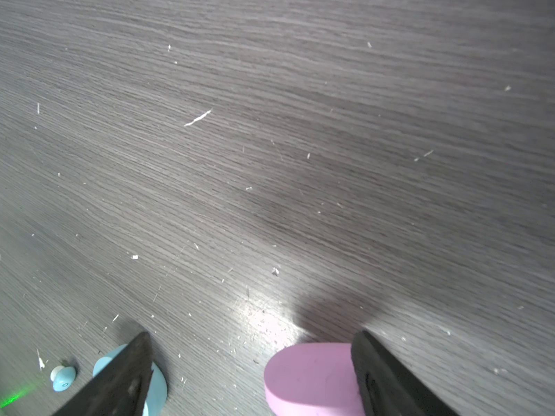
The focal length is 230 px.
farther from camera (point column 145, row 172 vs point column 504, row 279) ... point column 145, row 172
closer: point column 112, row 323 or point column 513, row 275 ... point column 513, row 275
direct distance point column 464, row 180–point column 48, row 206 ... 331 millimetres
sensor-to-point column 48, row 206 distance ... 210 millimetres
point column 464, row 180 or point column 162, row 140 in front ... point column 464, row 180
